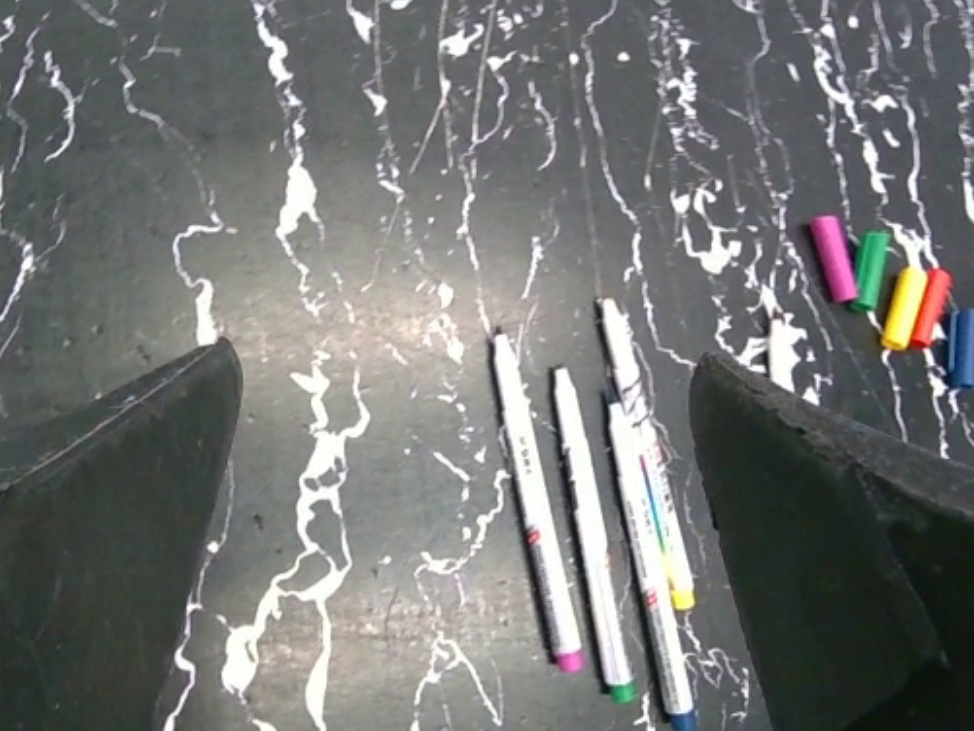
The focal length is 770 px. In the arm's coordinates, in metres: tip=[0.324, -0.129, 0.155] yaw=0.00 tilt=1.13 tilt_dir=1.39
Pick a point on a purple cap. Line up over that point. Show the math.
Purple cap: pixel (825, 226)
Going straight down, the gripper lands at: (323, 402)
Offset right in the picture ≈ 0.236 m
Offset up in the picture ≈ 0.088 m
Picture right, in the arm's axes = (cos(yaw), sin(yaw)) = (cos(0.00), sin(0.00)) = (1.000, 0.000)
Picture up, in the arm's axes = (-sin(yaw), cos(yaw)) = (0.000, 1.000)
Move = offset right × picture right + offset up × picture up = 0.236 × (1.000, 0.000) + 0.088 × (0.000, 1.000) = (0.236, 0.088) m
Goal = tip + move = (0.324, -0.129) + (0.236, 0.088) = (0.560, -0.041) m
Distance to move = √(0.236² + 0.088²) = 0.252 m
Lined up to begin with (within 0.02 m)? 0.252 ≥ 0.02, so no
